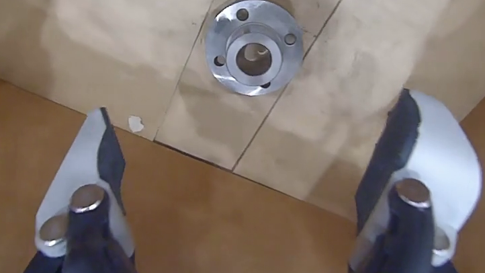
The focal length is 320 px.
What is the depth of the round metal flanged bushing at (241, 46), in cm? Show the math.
True size ≈ 5.3 cm
Endpoints: (206, 48), (301, 43)
Size in pixels = √((301 - 206)² + (48 - 43)²) = 95 px
Distance = focal length × true size / size in pixels = 320 × 5.3 / 95 = 17.9 cm
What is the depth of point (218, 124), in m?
0.212
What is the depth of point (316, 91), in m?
0.198
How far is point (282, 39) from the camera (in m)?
0.176
